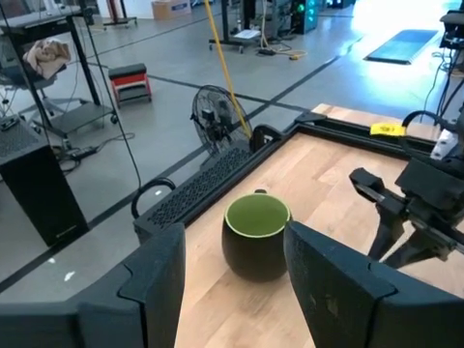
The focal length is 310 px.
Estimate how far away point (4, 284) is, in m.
1.603
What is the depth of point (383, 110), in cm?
275.8
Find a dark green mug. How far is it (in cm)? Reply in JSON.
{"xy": [257, 216], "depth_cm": 44.5}
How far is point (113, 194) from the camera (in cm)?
212.8
